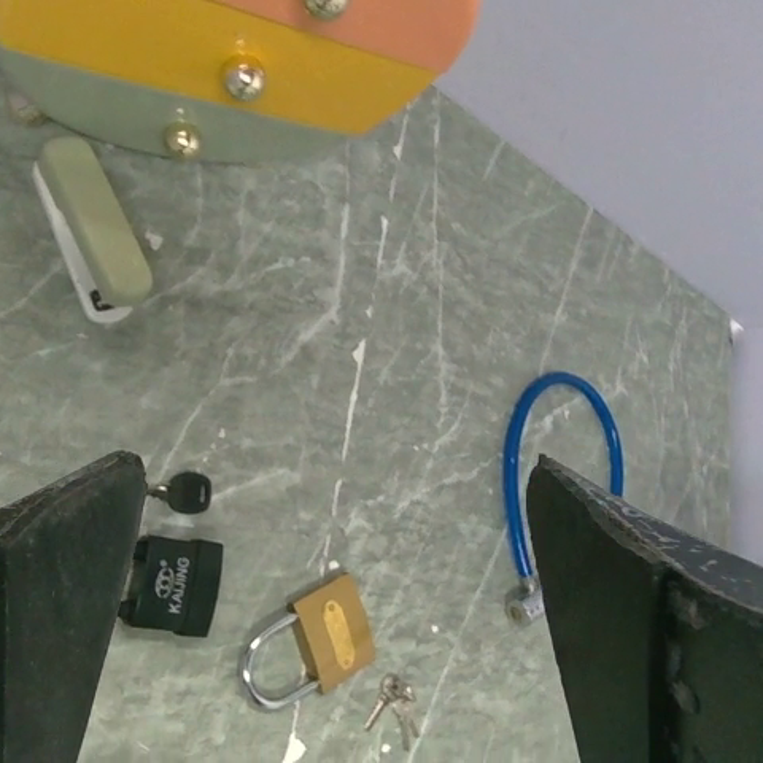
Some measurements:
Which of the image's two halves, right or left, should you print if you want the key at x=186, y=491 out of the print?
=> right
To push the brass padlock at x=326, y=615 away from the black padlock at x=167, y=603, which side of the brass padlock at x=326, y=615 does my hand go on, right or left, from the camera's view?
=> left
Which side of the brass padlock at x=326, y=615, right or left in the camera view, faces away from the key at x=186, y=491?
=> right
